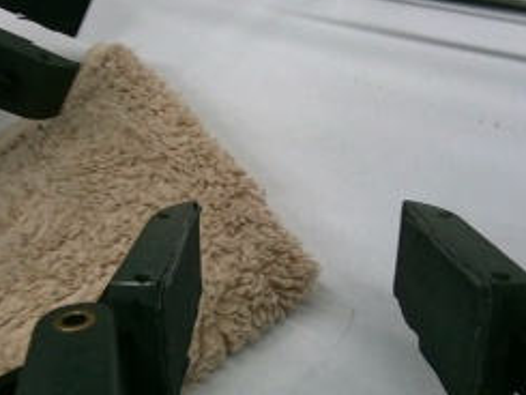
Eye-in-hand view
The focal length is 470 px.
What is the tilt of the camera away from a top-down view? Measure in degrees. 35°
